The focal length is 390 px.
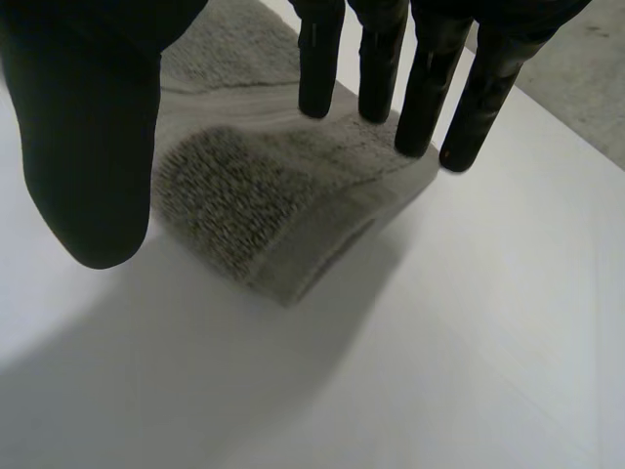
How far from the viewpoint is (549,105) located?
1.905ft

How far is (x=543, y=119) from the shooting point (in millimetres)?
537

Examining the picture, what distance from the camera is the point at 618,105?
1.768 ft

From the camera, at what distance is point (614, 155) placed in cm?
56.9

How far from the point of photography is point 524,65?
1.879 ft

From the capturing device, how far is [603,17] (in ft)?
1.660

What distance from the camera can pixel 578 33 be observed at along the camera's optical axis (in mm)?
526

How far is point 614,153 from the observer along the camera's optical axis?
567mm

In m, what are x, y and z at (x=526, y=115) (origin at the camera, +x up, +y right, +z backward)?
(0.157, 0.296, -0.519)

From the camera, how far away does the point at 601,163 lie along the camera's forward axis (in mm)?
524

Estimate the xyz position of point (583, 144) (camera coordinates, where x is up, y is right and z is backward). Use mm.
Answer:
(126, 397, -551)

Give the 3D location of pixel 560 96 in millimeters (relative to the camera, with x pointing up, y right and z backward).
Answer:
(202, 375, -569)
